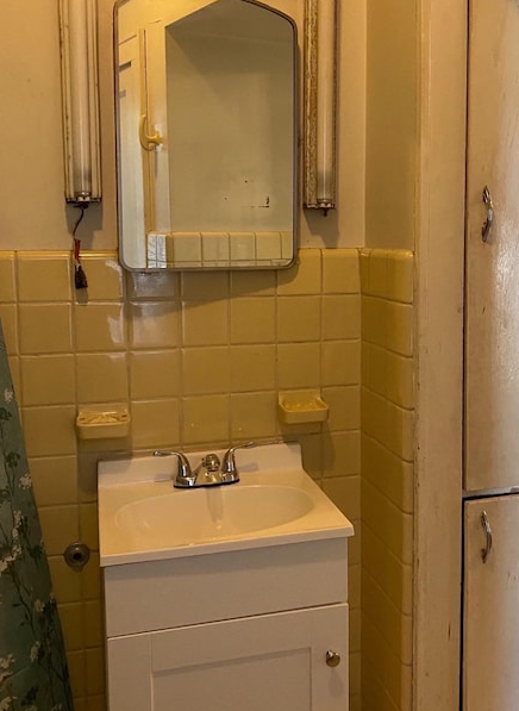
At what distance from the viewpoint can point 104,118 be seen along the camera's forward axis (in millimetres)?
1576

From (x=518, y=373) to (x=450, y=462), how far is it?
25 cm

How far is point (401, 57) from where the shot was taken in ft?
4.86

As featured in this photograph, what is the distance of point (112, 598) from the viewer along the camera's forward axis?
4.34ft

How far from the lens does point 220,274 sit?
1691mm

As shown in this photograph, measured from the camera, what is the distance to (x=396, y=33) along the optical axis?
4.92 ft

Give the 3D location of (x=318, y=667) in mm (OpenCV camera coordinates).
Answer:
(118, 611, 1429)

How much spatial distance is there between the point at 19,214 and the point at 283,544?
0.90 m

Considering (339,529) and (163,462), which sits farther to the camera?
(163,462)

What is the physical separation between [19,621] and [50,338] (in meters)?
0.59

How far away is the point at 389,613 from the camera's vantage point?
1677 mm

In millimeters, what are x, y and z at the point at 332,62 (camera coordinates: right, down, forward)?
(174, -696, 1641)

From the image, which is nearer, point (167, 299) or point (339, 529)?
point (339, 529)

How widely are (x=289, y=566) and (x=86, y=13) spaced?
1213 mm

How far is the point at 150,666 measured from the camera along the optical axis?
4.43ft

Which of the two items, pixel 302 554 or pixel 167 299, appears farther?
pixel 167 299

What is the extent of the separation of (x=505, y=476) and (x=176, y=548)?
2.44 feet

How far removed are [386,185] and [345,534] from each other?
779 millimetres

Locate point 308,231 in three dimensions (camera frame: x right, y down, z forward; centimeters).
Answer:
(12, -31, 173)

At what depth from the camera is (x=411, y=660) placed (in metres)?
1.59

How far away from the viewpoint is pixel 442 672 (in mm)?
1596
